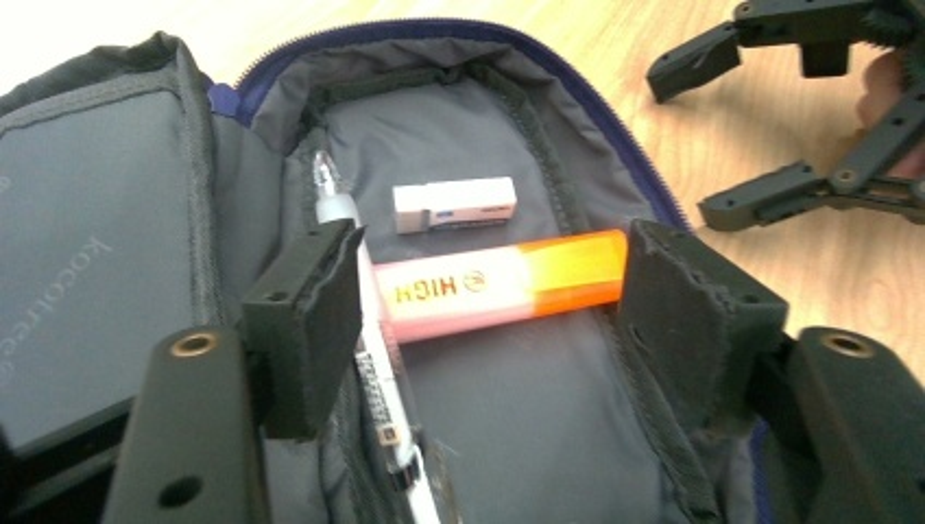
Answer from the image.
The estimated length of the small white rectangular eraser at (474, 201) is 4 cm.
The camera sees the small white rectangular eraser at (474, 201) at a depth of 17 cm.
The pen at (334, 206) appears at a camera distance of 16 cm.
